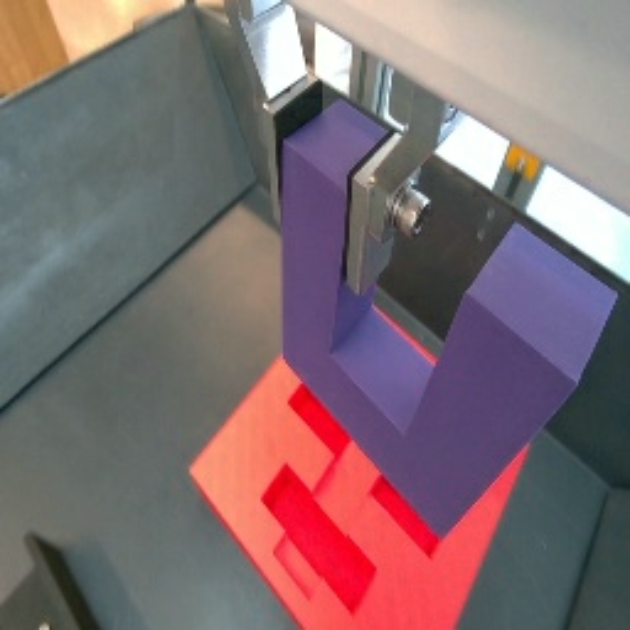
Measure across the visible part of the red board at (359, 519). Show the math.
Real span ≈ 25.1 cm
Edges: (201, 458), (479, 566)
Span in pixels = √((479 - 201)² + (566 - 458)²) = 298 px
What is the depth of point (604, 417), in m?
0.382
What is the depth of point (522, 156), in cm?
39.1
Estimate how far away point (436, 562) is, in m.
0.319
